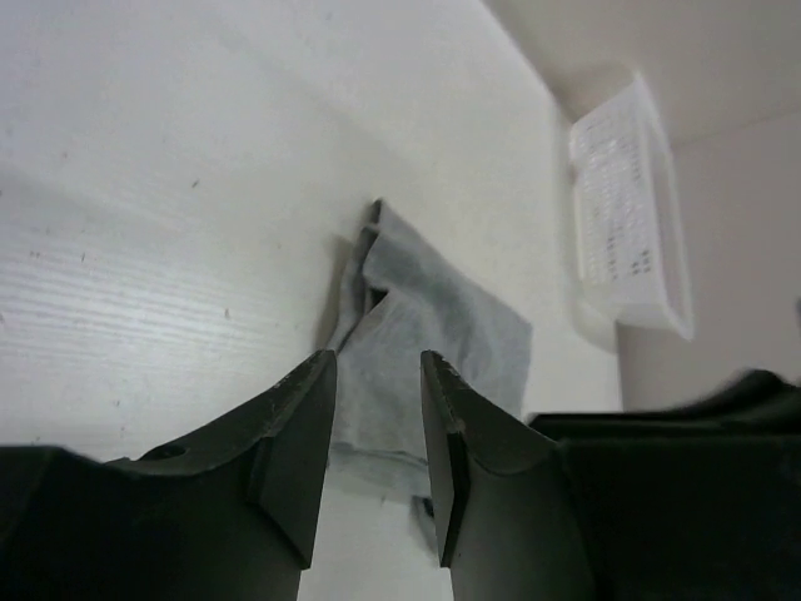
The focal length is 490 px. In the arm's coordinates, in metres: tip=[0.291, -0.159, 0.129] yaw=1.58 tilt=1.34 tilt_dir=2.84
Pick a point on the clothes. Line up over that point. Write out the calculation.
Clothes: at (432, 332)
Going straight down, the gripper lands at: (181, 392)
Gap right in the picture ≈ 0.165 m
Gap up in the picture ≈ 0.055 m
Picture right, in the arm's axes = (cos(yaw), sin(yaw)) = (cos(1.58), sin(1.58)) = (-0.009, 1.000)
Picture up, in the arm's axes = (-sin(yaw), cos(yaw)) = (-1.000, -0.009)
Move = gap right × picture right + gap up × picture up = 0.165 × (-0.009, 1.000) + 0.055 × (-1.000, -0.009) = (-0.056, 0.165) m
Goal = tip + move = (0.291, -0.159) + (-0.056, 0.165) = (0.235, 0.006) m
Distance to move = √((-0.056)² + 0.165²) = 0.174 m
Lined up already (within 0.02 m)? 0.174 ≥ 0.02, so no
